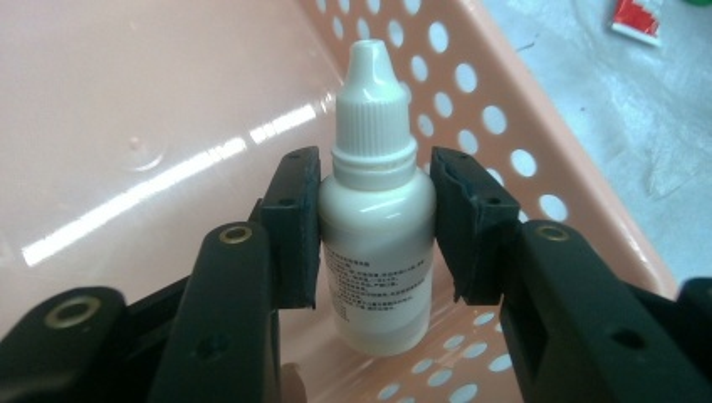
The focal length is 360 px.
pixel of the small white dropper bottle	column 375, row 227
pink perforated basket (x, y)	column 504, row 133
